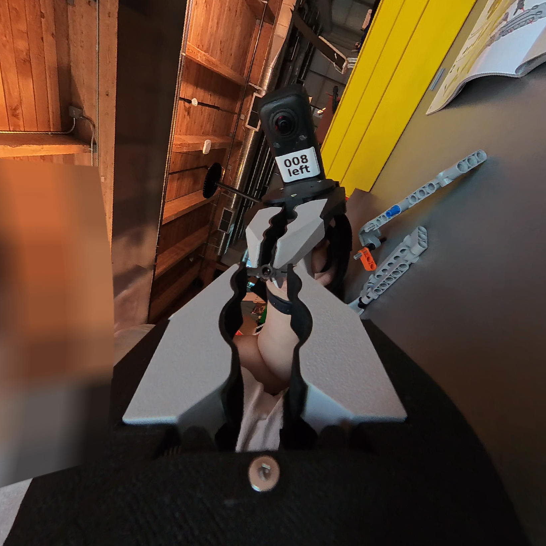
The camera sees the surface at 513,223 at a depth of 12 centimeters.
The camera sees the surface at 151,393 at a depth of 7 centimeters.
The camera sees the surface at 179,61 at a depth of 254 centimeters.
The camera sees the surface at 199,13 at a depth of 426 centimeters.
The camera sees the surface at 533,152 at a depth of 12 centimeters.
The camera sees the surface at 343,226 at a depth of 27 centimeters.
